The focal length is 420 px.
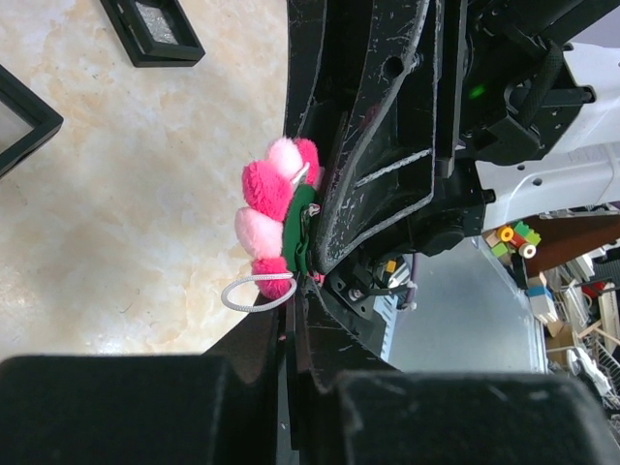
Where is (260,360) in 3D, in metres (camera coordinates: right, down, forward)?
(-0.009, 0.024, 0.078)

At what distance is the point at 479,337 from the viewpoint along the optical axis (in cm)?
65.3

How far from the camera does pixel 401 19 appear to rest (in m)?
0.157

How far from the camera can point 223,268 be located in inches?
13.54

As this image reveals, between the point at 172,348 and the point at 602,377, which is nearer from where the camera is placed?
the point at 172,348

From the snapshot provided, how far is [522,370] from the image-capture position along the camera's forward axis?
0.735 meters

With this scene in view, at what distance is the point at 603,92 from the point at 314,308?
27.5 centimetres

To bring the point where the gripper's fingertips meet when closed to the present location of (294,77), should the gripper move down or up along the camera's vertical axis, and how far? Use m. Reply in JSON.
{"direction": "up", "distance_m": 0.086}

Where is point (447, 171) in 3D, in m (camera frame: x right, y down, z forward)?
(0.064, -0.028, 0.199)

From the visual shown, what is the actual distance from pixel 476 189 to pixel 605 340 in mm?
3269

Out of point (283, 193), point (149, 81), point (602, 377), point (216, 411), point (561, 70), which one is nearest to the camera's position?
point (216, 411)

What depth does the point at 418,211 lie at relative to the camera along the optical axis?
1.324 ft

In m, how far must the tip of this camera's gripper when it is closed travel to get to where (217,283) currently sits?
0.199

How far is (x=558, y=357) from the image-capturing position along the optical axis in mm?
2583

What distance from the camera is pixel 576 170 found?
37.3 cm

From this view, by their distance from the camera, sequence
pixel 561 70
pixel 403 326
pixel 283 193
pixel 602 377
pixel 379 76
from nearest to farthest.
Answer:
pixel 283 193 → pixel 379 76 → pixel 561 70 → pixel 403 326 → pixel 602 377

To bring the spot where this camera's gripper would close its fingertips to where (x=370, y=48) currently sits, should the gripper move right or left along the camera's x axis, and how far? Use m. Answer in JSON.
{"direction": "right", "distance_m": 0.030}

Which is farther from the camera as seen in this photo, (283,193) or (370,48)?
(370,48)

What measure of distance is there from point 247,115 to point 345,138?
299 mm

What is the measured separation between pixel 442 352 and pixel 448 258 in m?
0.165

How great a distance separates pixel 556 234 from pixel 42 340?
902 mm

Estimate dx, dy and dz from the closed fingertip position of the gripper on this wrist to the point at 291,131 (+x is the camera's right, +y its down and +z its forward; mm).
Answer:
(-1, -61, 23)

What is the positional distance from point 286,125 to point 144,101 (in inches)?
8.68

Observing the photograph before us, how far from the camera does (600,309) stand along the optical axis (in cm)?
304.2

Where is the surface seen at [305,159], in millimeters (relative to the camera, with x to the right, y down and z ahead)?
(-2, -26, 146)

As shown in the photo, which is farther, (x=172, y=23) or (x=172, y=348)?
(x=172, y=23)

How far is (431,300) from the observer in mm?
581
